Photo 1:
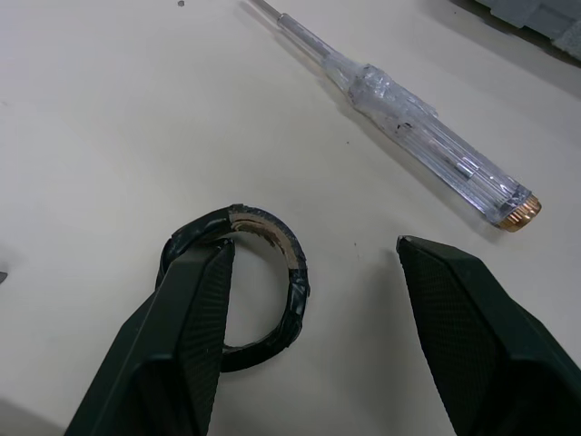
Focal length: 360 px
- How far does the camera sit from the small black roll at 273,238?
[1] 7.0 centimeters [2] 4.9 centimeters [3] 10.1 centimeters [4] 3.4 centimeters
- [3] 10.1 centimeters
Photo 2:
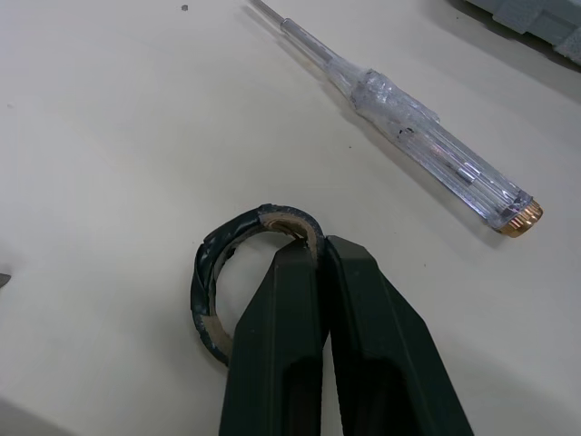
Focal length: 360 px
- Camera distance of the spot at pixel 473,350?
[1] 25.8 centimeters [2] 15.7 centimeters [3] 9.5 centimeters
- [3] 9.5 centimeters
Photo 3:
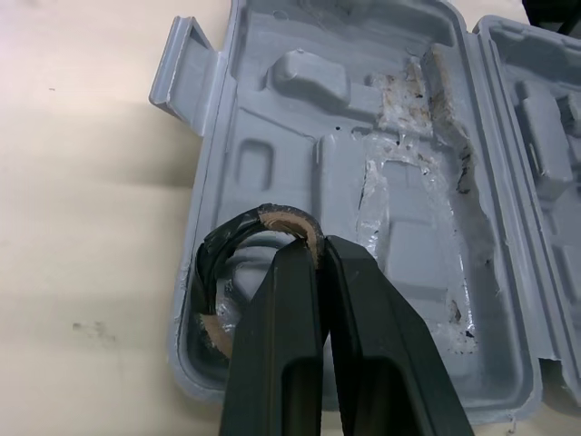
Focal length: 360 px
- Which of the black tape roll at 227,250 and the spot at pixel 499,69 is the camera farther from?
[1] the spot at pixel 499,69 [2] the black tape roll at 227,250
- [1] the spot at pixel 499,69
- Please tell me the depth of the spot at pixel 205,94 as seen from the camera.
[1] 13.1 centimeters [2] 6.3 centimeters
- [1] 13.1 centimeters
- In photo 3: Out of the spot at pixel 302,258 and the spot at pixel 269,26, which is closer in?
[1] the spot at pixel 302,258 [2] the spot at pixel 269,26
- [1] the spot at pixel 302,258
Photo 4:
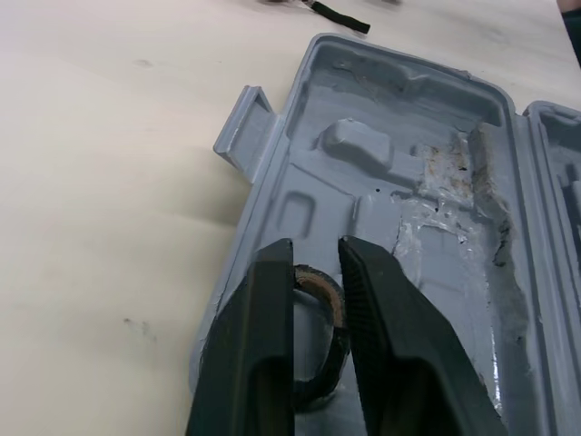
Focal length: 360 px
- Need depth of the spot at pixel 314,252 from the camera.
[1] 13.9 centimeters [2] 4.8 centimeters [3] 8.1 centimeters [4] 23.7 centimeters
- [1] 13.9 centimeters
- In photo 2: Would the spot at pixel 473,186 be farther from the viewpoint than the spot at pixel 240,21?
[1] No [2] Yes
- [1] No
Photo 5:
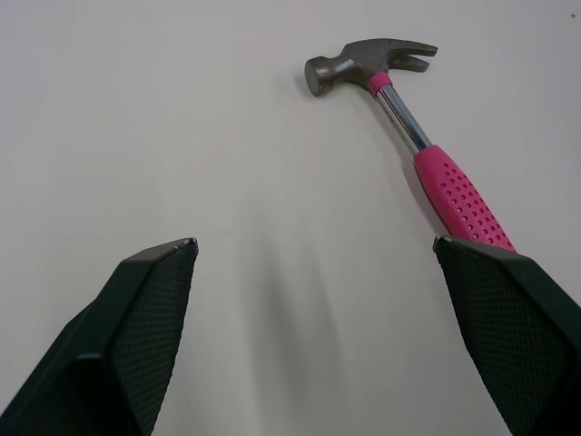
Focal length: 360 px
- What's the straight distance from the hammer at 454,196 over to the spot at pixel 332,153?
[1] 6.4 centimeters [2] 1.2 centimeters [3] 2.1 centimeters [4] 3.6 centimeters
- [1] 6.4 centimeters
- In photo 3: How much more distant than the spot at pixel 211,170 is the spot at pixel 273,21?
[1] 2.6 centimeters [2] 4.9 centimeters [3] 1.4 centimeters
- [2] 4.9 centimeters
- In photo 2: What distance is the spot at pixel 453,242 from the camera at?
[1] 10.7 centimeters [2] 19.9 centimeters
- [1] 10.7 centimeters
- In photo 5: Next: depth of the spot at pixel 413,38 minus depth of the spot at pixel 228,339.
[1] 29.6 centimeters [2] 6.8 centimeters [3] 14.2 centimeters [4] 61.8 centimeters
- [2] 6.8 centimeters
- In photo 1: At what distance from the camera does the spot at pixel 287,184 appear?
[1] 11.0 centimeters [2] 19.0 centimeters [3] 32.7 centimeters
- [1] 11.0 centimeters
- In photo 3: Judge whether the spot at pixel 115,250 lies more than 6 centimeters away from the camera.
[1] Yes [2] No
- [1] Yes
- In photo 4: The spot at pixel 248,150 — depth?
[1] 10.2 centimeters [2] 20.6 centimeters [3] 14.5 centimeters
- [3] 14.5 centimeters
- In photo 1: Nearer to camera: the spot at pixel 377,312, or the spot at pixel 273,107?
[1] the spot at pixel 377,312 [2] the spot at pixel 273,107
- [1] the spot at pixel 377,312
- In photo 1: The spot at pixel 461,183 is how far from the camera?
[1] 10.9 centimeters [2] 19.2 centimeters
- [1] 10.9 centimeters
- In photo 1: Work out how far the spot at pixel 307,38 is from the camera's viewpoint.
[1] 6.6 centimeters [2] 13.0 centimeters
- [2] 13.0 centimeters
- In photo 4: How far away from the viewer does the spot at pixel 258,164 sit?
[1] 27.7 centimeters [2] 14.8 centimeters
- [2] 14.8 centimeters
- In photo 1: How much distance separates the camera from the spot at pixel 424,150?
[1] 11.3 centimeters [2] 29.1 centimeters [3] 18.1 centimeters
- [1] 11.3 centimeters
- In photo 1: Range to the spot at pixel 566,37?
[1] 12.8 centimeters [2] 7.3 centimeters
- [1] 12.8 centimeters
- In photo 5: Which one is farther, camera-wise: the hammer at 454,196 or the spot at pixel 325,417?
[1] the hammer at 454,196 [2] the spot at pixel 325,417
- [1] the hammer at 454,196
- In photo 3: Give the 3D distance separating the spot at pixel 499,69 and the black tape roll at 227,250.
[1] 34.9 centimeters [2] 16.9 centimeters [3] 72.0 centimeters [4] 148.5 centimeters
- [2] 16.9 centimeters
